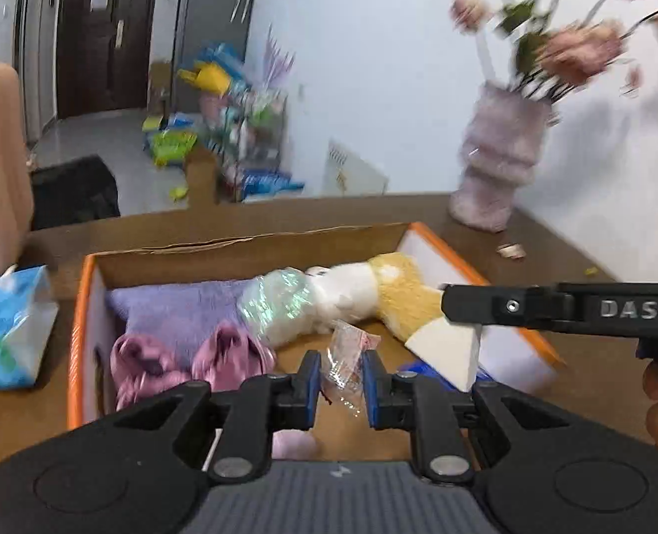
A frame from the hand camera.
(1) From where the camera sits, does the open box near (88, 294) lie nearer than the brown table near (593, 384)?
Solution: yep
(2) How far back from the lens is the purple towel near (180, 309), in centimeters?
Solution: 27.3 cm or so.
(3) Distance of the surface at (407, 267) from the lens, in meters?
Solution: 0.342 m from the camera.
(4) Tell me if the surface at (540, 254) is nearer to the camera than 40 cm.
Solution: nope
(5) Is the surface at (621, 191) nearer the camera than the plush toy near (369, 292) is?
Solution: nope
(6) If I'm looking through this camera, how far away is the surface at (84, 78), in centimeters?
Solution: 312.6 cm.
